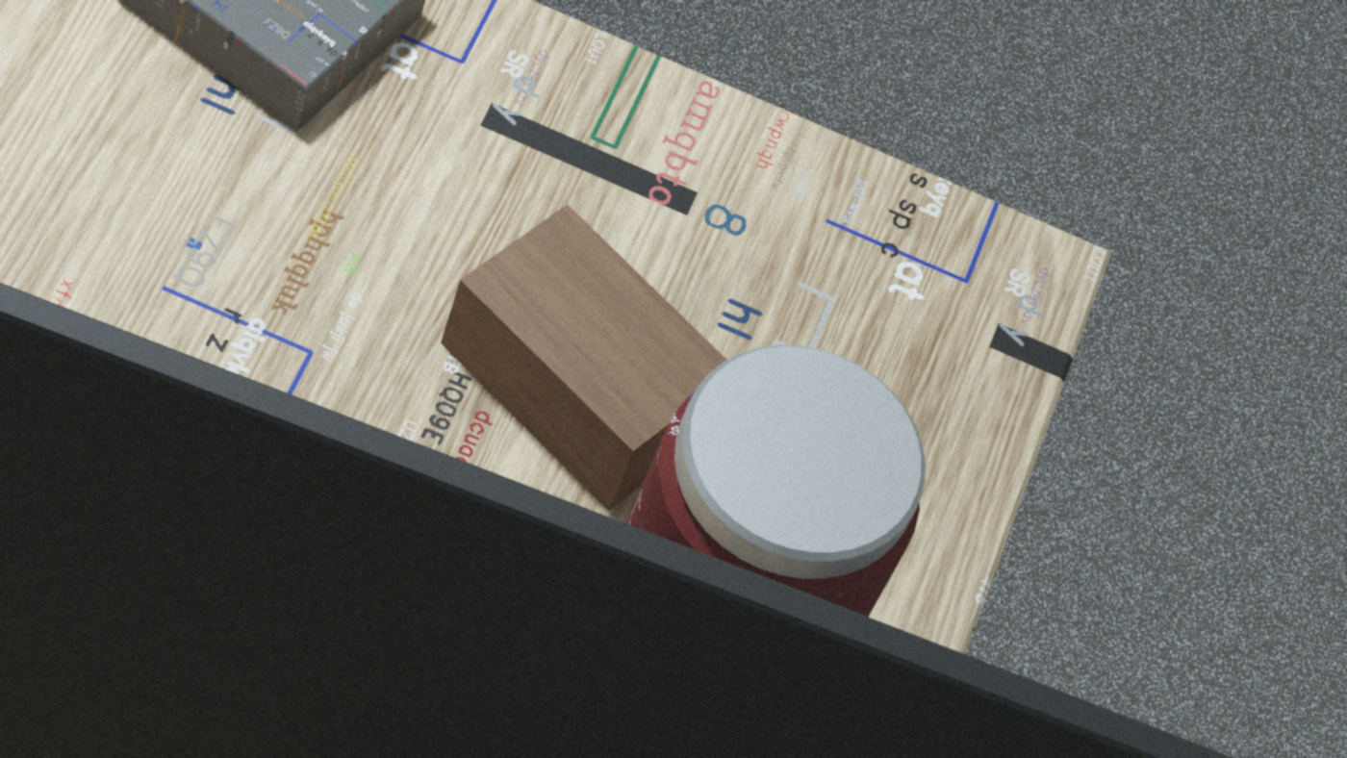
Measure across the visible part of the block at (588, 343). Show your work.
Actual size ≈ 6.5 cm
Edges: (515, 417), (649, 284)
Size in pixels = √((649 − 515)² + (417 − 284)²) = 189 px
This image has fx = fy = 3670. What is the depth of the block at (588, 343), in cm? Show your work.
Depth = focal length × actual size ÷ size in pixels = 3670 × 6.5 ÷ 189 = 126.2 cm
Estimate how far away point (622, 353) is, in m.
1.251
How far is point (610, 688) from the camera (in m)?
0.795
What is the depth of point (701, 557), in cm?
75.5
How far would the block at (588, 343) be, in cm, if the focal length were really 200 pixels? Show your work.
Depth = focal length × actual size ÷ size in pixels = 200 × 6.5 ÷ 189 = 6.9 cm
